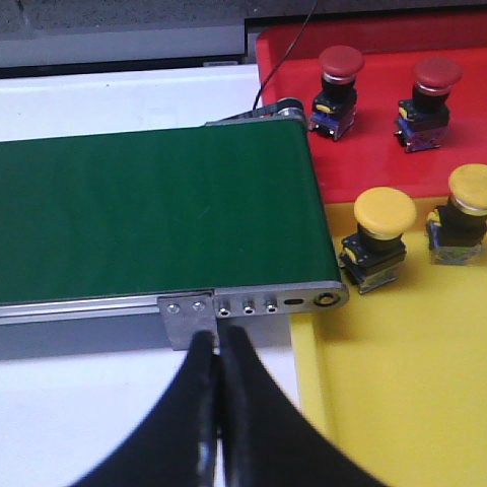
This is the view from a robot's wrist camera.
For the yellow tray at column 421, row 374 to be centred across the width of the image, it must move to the left.
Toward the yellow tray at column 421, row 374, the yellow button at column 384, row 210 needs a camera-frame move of 2.8 centimetres right, 10.6 centimetres down and 1.2 centimetres forward.
